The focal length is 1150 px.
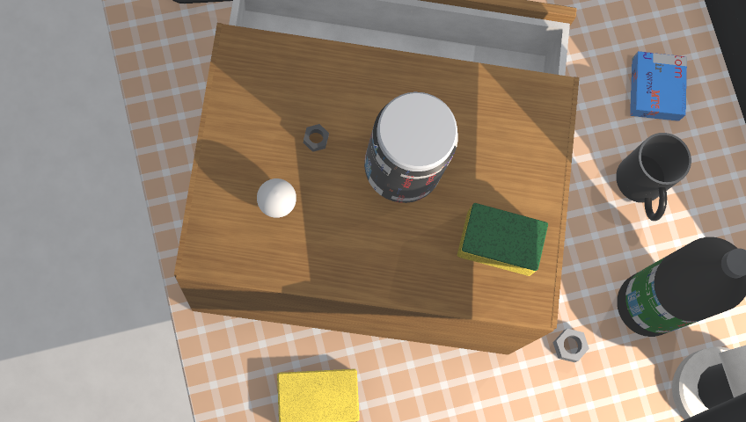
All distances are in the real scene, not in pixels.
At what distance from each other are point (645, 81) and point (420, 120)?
0.54 metres

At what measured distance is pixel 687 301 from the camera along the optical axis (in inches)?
51.49

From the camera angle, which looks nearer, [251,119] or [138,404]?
[251,119]

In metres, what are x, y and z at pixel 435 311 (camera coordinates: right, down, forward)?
(0.069, 0.110, 1.256)

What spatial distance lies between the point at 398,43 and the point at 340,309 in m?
0.36

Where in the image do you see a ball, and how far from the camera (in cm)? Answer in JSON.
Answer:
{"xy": [276, 198], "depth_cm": 122.7}

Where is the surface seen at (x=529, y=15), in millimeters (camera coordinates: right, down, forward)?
(186, -234, 1370)

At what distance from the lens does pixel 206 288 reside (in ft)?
4.22

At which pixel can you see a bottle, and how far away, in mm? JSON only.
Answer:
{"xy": [683, 287], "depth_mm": 1303}

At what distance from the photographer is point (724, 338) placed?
5.046 ft

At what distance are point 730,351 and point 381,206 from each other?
1.458 ft

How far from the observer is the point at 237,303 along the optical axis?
137.0cm

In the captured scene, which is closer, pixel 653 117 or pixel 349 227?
pixel 349 227

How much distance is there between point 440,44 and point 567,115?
220mm

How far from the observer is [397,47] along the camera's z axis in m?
1.45

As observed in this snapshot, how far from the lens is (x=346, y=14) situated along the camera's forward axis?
4.651 feet

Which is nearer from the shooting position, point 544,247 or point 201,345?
point 544,247

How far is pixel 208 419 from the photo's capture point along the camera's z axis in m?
1.46

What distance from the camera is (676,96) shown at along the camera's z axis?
1.58 meters
